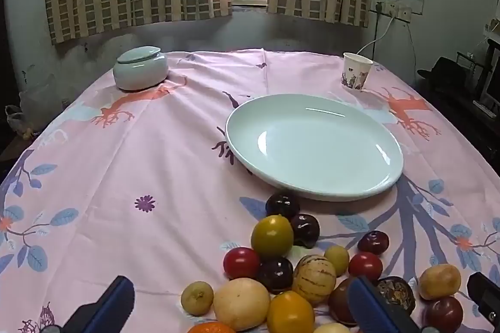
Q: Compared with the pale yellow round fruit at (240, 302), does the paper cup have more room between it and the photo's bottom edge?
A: yes
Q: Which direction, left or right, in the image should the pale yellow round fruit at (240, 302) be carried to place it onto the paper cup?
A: right
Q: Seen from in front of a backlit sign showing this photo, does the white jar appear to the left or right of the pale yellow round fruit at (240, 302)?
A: left
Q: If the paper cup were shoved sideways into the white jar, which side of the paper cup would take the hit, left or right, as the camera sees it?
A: left
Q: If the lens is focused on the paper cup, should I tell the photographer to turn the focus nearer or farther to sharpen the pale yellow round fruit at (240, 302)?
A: nearer
